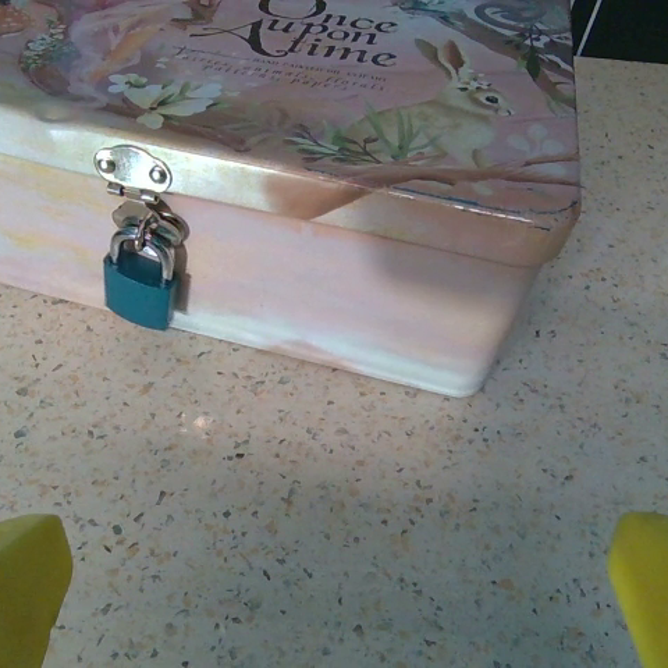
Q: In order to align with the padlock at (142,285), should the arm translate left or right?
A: Left
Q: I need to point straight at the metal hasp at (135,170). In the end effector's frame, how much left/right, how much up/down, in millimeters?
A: Left 56 mm, then up 47 mm
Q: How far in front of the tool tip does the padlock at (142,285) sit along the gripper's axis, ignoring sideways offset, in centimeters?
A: 10.1 cm
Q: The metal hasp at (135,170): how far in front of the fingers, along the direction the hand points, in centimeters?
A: 9.0 cm
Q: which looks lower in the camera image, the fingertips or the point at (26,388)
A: The fingertips
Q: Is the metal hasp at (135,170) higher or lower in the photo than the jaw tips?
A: Higher
